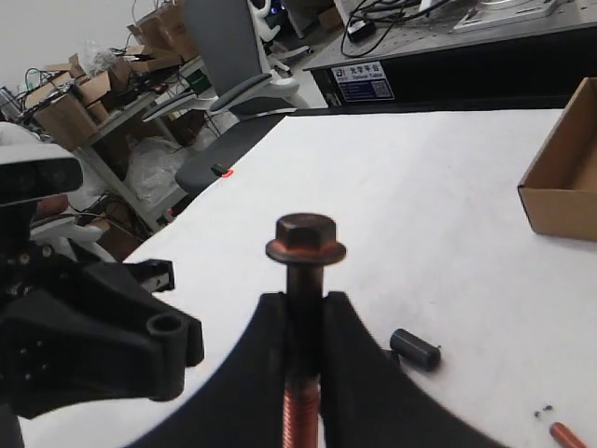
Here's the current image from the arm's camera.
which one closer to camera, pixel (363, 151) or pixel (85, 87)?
pixel (363, 151)
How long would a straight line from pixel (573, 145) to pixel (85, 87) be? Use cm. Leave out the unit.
161.3
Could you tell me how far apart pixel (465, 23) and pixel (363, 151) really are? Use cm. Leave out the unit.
20.7
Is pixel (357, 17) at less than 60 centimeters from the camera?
no
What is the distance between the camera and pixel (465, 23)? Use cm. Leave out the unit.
59.3
